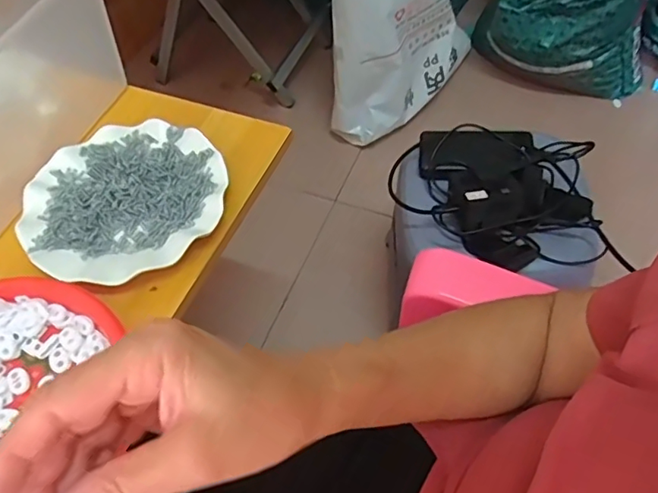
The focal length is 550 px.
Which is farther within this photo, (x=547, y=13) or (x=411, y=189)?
(x=547, y=13)

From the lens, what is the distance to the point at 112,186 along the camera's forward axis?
1.706ft

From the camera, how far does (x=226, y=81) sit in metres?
1.266

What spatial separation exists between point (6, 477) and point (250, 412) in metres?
0.087

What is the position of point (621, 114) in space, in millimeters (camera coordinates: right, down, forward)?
(623, -281, 1133)

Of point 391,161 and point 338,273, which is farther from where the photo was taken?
point 391,161

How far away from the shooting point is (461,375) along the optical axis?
31.5 cm

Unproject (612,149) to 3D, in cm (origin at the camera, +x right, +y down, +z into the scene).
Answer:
(62.7, -21.4, 117.5)

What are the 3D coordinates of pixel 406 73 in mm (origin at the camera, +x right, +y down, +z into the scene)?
(151, -337, 1054)

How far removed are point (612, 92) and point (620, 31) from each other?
138 mm

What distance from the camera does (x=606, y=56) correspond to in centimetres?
102.8

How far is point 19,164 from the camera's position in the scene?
0.508 m

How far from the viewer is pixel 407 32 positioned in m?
0.997

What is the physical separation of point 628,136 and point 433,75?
44.8 centimetres

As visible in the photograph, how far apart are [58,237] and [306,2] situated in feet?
3.109

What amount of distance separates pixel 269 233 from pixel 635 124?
80.7 centimetres

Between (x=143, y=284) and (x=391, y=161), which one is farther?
(x=391, y=161)

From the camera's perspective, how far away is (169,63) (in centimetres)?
124.6

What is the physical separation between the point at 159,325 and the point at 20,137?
0.368 meters

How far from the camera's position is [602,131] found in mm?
1162

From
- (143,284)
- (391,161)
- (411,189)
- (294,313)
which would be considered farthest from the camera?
(391,161)

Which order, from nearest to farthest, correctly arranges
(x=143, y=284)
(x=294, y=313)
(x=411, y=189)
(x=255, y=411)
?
(x=255, y=411) → (x=143, y=284) → (x=411, y=189) → (x=294, y=313)

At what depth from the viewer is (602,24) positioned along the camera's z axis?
0.983 metres
